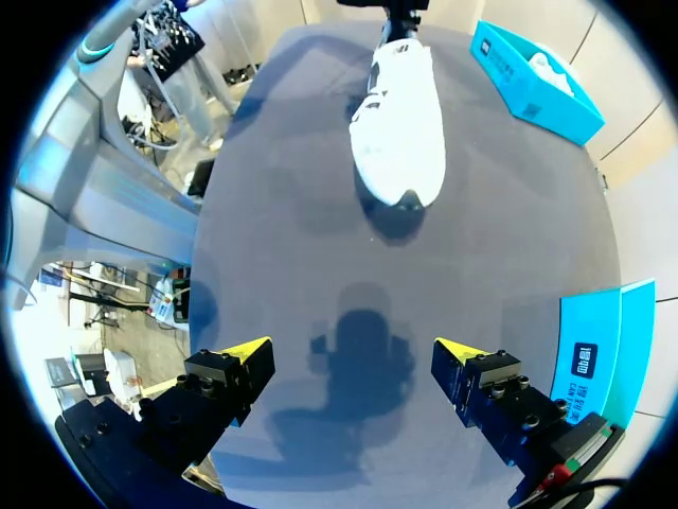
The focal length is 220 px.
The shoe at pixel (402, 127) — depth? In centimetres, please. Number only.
18.8
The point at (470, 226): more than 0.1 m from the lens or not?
yes
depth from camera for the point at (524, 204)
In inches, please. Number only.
11.7
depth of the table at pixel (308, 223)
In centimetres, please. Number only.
31.2
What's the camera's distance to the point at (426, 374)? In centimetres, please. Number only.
26.3
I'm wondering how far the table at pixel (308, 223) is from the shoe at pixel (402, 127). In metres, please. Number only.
0.184
